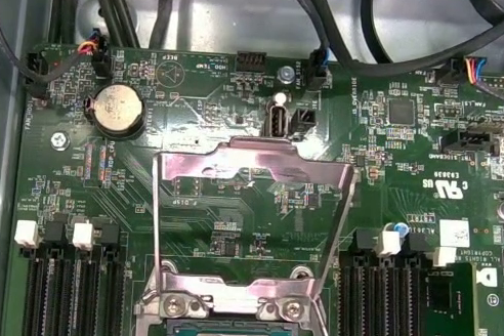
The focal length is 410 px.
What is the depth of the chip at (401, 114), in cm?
18.9
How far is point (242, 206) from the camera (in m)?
0.169
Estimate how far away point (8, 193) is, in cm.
16.2
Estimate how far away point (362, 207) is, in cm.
17.2
